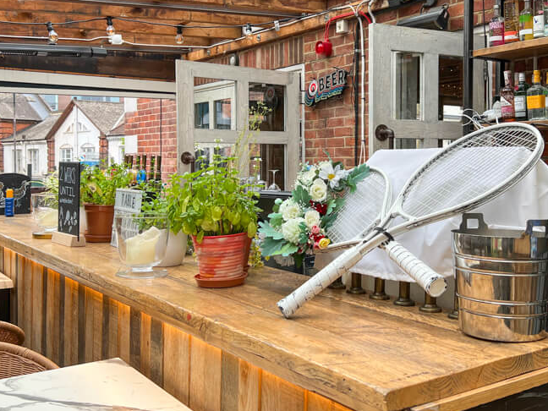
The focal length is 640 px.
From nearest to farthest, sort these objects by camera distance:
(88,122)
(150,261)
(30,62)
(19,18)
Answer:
1. (150,261)
2. (19,18)
3. (30,62)
4. (88,122)

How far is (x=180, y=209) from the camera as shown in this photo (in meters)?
1.36

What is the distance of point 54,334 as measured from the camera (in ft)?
6.95

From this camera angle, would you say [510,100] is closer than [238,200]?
No

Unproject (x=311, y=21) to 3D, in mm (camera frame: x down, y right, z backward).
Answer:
(-1351, 276, -4645)

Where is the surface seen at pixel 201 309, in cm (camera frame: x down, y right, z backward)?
(18, -13, -117)

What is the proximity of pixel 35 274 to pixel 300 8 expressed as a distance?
9.62ft

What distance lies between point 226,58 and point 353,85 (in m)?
2.05

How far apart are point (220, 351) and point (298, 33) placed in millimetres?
3994

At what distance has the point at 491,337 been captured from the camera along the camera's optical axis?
95 cm

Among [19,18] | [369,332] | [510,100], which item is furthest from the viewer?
[19,18]

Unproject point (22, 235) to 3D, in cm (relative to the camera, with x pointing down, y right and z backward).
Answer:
(10, -88, -237)

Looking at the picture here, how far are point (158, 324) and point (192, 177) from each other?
0.33 meters

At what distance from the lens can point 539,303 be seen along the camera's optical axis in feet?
3.02

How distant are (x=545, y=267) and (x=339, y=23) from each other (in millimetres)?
3734

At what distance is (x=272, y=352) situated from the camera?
3.13 ft

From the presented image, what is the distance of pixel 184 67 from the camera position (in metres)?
4.54

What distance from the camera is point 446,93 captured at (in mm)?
3590

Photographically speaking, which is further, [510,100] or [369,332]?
[510,100]

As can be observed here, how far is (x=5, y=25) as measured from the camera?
560 centimetres

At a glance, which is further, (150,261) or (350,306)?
(150,261)

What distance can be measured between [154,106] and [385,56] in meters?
4.18

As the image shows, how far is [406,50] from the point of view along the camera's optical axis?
341cm
